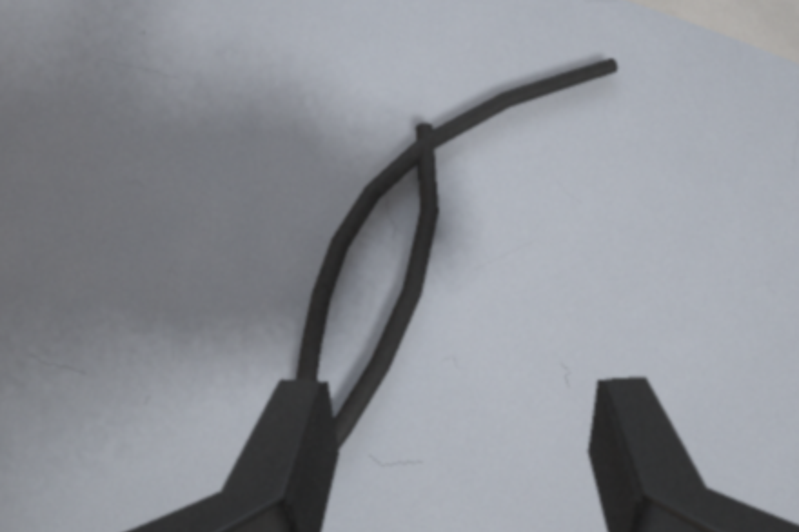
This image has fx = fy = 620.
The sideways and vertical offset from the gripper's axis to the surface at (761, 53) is 13.3 cm right and 5.0 cm up.
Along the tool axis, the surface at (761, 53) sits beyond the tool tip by 17.1 cm.
